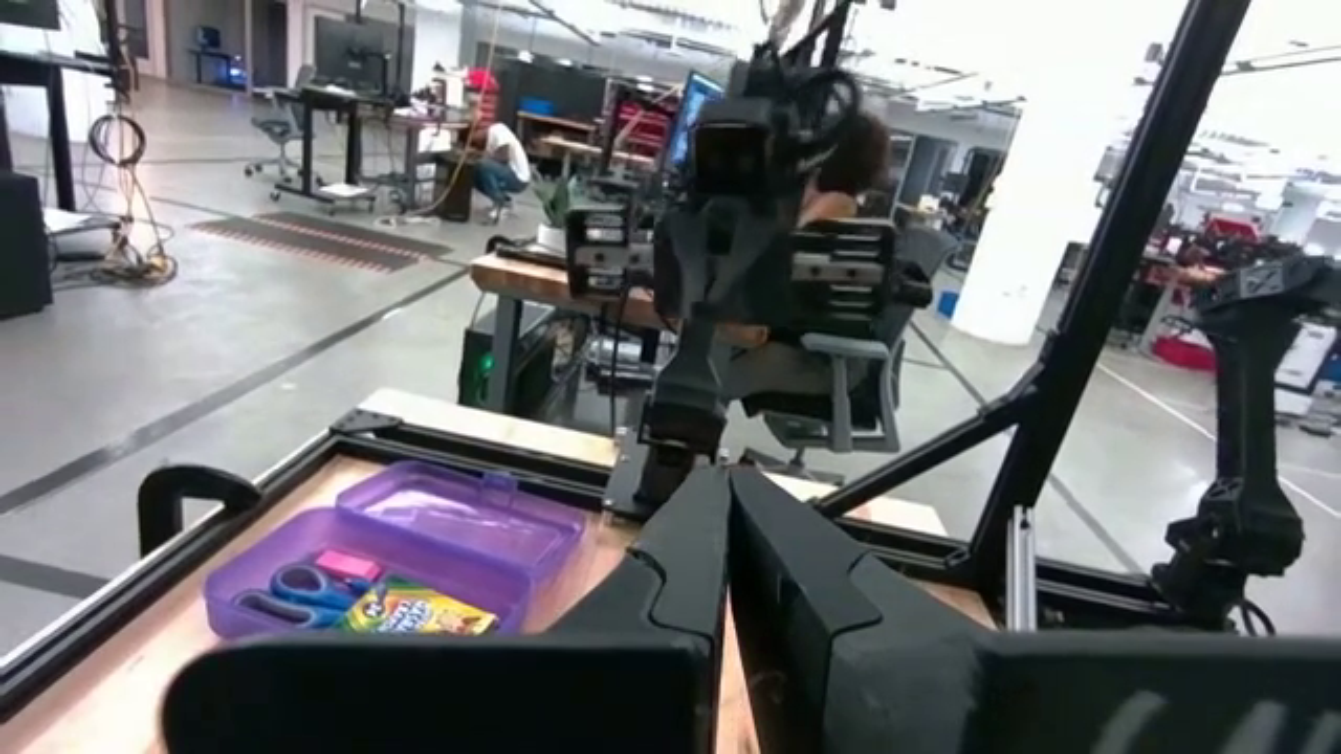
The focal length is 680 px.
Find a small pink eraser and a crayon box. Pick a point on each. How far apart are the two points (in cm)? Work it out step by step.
Small pink eraser: pixel (344, 566), depth: about 55.5 cm
Crayon box: pixel (420, 616), depth: about 51.2 cm
Difference in the image plane: about 8.3 cm
Depth difference = 55.5 - 51.2 = 4.3 cm
Straight-line distance = sqrt(difference in the image plane^2 + depth difference^2) = sqrt(8.3^2 + 4.3^2) = 9.3 cm
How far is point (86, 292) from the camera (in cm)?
319.5
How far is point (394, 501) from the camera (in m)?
0.671
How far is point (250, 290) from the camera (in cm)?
363.1
